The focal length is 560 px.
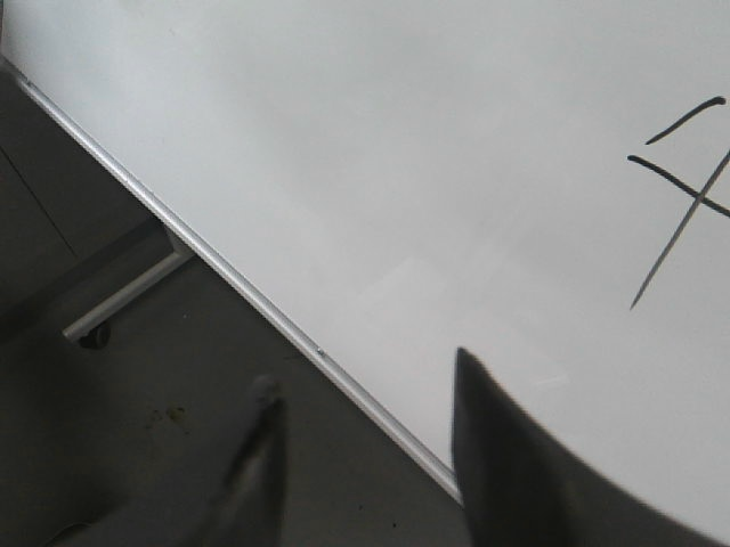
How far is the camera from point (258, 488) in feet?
0.29

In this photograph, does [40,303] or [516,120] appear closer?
[516,120]

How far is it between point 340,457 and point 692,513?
82.1 centimetres

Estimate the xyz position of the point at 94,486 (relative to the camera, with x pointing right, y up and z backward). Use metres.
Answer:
(-0.498, -0.421, -1.056)

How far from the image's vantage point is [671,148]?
11.58 inches

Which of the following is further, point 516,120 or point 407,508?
point 407,508

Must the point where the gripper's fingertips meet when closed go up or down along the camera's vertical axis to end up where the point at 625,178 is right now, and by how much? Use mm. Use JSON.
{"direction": "up", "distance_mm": 77}

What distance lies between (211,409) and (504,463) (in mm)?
1138

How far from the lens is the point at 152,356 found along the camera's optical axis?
1196 mm

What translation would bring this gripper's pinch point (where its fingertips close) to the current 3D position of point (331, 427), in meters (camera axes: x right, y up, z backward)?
(-0.062, -0.299, -0.996)

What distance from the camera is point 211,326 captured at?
1232 mm

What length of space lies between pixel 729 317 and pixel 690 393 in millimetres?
50

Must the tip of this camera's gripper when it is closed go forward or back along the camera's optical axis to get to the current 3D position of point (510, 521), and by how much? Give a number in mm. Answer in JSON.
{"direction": "back", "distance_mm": 39}

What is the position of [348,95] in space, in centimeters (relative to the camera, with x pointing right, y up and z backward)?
(-0.9, 11.8, -40.2)

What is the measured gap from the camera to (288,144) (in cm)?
44.6

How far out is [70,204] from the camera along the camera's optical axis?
1193mm

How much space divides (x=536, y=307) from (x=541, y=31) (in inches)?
6.45

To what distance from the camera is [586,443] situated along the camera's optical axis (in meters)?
0.36

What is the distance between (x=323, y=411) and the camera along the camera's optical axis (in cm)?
113.0

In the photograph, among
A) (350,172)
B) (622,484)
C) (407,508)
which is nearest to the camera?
(622,484)

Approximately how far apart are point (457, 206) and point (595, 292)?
10.0 centimetres

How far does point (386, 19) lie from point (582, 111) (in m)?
0.14

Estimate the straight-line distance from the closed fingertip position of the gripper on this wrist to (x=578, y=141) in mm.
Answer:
256

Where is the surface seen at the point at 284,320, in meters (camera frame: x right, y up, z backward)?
(-0.068, -0.054, -0.498)

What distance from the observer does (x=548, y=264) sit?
348 mm

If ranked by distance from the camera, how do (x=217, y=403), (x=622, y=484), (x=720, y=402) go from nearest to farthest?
(x=720, y=402) < (x=622, y=484) < (x=217, y=403)

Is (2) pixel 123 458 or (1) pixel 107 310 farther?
(1) pixel 107 310
